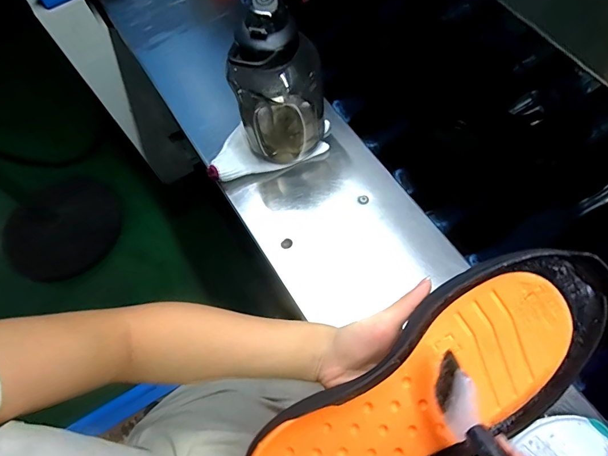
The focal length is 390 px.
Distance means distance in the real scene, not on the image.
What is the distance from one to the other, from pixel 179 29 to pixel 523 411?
84.4cm

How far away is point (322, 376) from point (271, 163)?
0.385 metres

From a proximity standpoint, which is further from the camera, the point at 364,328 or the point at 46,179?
the point at 46,179

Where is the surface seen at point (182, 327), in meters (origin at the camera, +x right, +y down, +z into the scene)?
(-0.106, 0.088, 0.335)

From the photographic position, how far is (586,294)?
27.0 cm

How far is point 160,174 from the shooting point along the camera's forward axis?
1.295 m

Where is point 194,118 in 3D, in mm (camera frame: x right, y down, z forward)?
(-189, -187, 714)

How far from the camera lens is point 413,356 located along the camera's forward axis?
29.5 centimetres

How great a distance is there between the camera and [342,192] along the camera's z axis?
616mm

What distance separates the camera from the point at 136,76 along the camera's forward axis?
3.281ft

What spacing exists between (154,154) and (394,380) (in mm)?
1106

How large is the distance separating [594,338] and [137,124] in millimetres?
1145

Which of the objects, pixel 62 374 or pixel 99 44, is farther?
pixel 99 44

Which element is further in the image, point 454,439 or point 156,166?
point 156,166

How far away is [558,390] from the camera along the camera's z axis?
0.270m

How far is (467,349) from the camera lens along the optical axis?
289mm

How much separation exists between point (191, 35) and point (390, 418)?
30.58 inches

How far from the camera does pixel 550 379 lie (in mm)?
275

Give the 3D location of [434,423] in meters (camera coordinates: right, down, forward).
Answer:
(0.102, 0.154, 0.284)

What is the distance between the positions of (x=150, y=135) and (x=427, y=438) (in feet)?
3.631

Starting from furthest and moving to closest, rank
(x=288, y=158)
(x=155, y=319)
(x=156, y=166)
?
(x=156, y=166), (x=288, y=158), (x=155, y=319)

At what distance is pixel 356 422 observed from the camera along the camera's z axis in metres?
0.293

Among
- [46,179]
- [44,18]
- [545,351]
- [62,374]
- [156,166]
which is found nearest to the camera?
[62,374]
